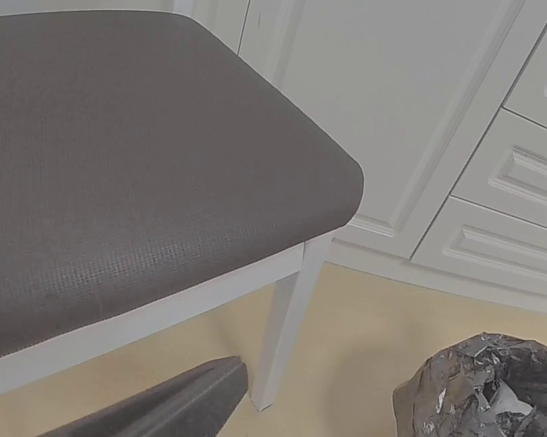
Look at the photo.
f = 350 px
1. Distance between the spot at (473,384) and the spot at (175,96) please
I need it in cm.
38.7 centimetres
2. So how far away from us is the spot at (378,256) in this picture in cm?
69.6 centimetres
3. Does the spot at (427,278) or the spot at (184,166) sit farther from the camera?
the spot at (427,278)
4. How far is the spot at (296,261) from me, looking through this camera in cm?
27.0 centimetres
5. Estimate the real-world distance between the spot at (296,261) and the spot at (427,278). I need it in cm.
54.5 centimetres
